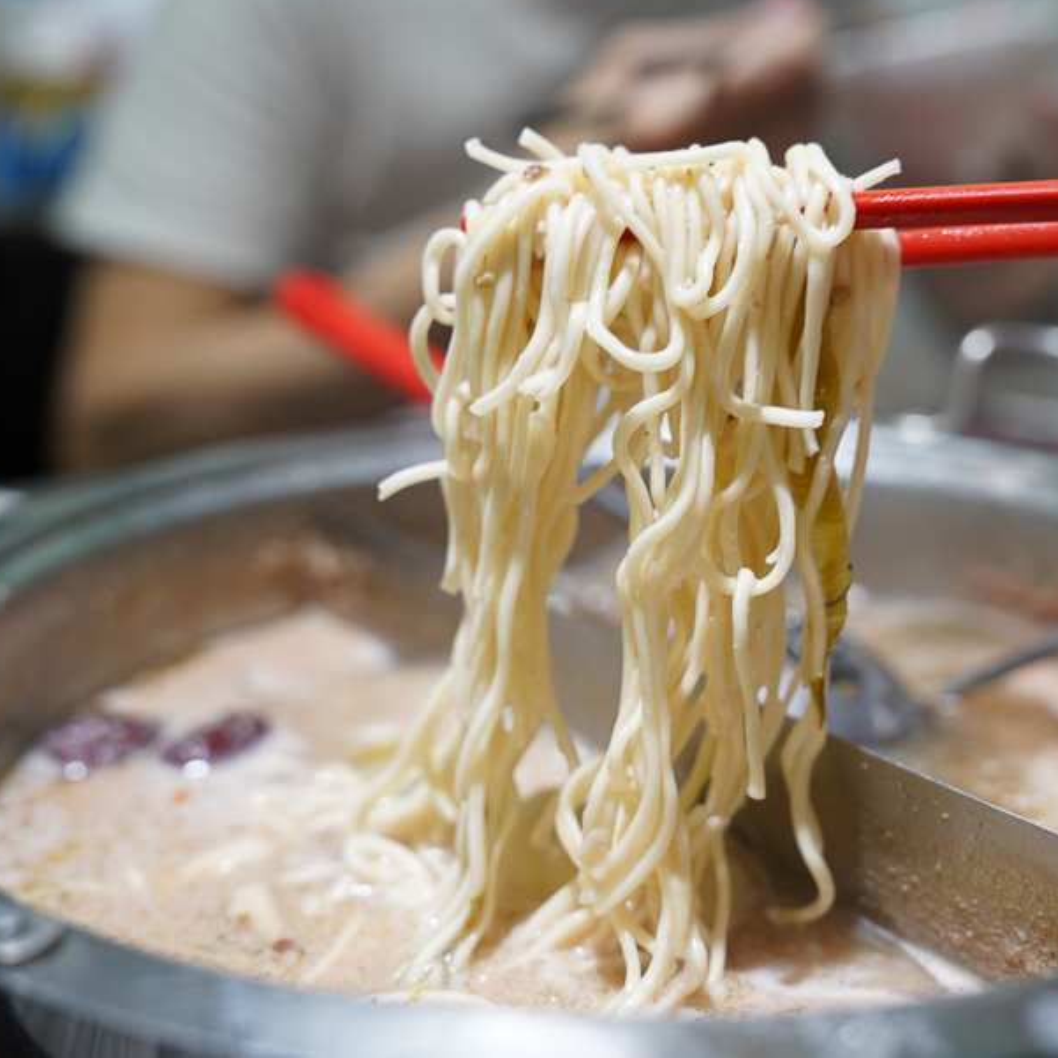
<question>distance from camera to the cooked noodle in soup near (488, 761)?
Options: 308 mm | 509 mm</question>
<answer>308 mm</answer>
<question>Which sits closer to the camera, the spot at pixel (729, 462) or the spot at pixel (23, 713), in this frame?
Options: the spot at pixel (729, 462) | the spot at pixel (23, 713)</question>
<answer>the spot at pixel (729, 462)</answer>
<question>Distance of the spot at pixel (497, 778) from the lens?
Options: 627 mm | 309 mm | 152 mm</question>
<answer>309 mm</answer>
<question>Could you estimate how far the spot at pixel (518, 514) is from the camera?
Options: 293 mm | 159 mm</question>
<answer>293 mm</answer>
